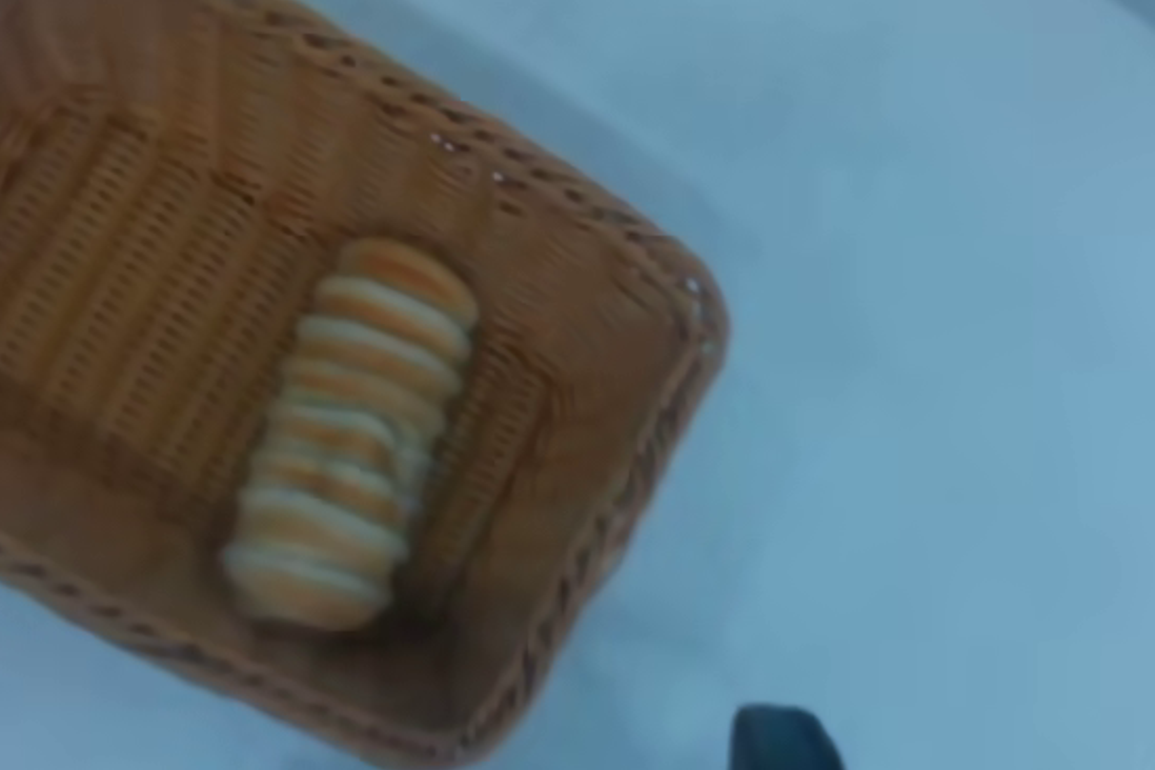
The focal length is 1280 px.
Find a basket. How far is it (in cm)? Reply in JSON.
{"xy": [99, 175], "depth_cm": 48.9}
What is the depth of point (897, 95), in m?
0.547
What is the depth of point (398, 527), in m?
0.445
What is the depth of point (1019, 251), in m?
0.547
